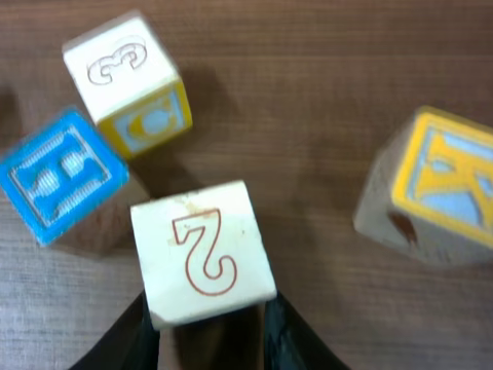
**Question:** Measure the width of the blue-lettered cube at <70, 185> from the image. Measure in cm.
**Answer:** I'd say 3.0 centimetres.

